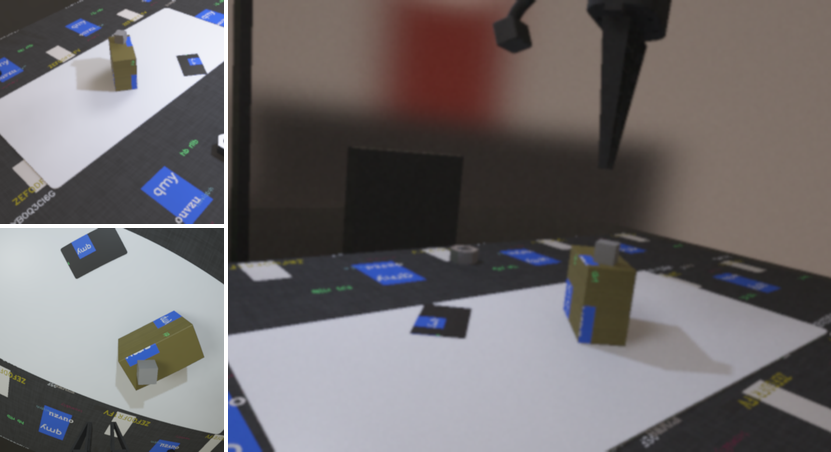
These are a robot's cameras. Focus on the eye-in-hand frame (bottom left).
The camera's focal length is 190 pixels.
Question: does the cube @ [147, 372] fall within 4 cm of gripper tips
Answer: No

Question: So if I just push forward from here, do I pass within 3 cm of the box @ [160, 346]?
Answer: No

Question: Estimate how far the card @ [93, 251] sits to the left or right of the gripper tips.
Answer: Left 1.5 cm

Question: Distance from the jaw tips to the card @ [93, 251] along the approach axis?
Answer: 17.7 cm

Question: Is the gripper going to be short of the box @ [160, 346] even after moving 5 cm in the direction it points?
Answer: Yes

